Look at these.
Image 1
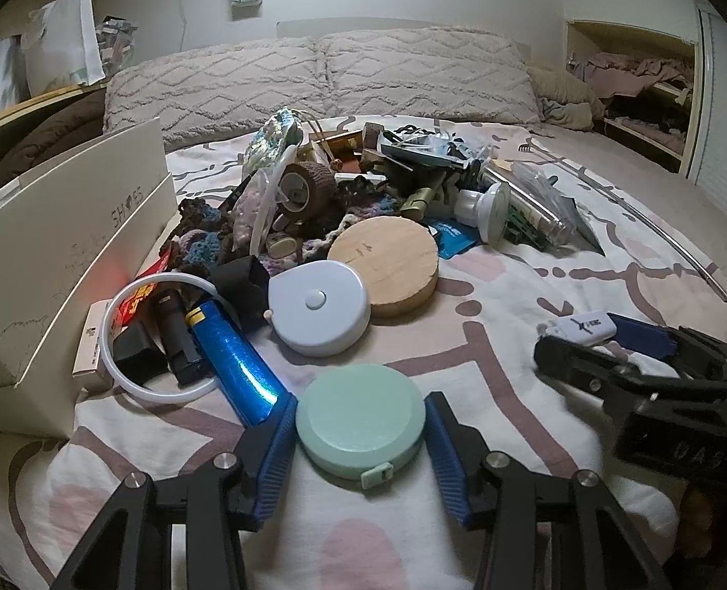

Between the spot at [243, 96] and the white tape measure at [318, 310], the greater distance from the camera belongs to the spot at [243, 96].
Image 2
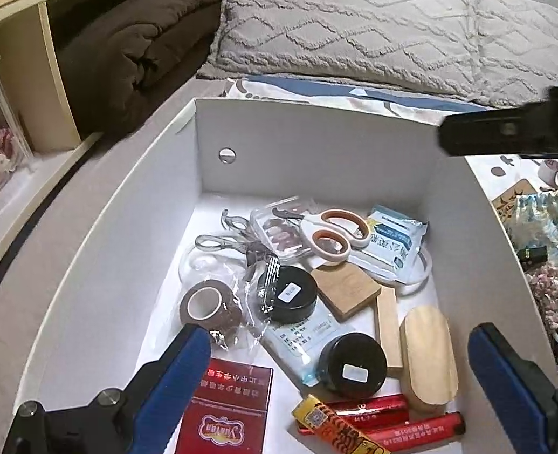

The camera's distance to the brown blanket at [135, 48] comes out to 40 cm.
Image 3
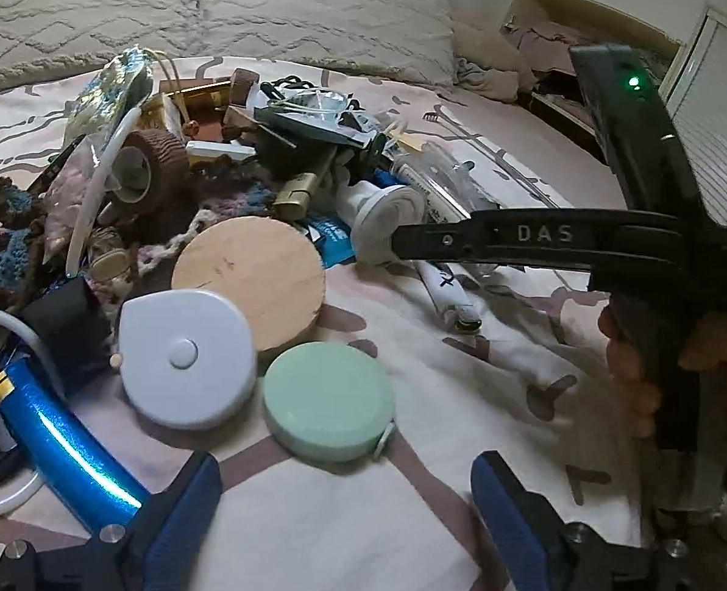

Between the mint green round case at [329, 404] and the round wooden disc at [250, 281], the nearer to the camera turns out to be the mint green round case.
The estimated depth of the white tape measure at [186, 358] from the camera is 11 cm.
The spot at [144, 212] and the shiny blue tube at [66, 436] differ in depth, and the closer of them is the shiny blue tube at [66, 436].
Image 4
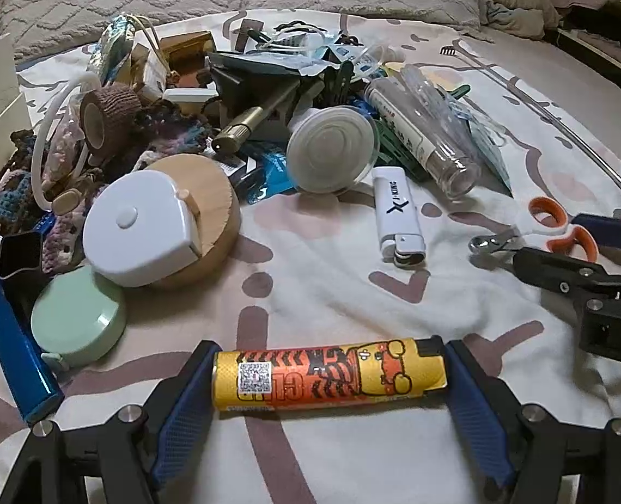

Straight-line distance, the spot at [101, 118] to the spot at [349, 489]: 19 cm.
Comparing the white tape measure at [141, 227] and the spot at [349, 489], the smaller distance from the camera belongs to the spot at [349, 489].
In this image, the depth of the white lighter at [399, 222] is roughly 15 cm.
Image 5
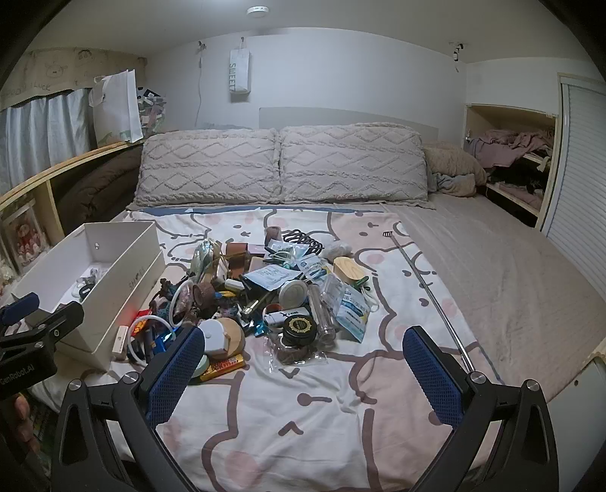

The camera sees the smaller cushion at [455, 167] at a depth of 88 cm.
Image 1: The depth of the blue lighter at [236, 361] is 12 cm.
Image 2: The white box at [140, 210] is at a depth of 22 cm.
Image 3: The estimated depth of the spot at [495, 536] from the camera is 8 cm.
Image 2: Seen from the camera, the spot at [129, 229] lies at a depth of 20 cm.
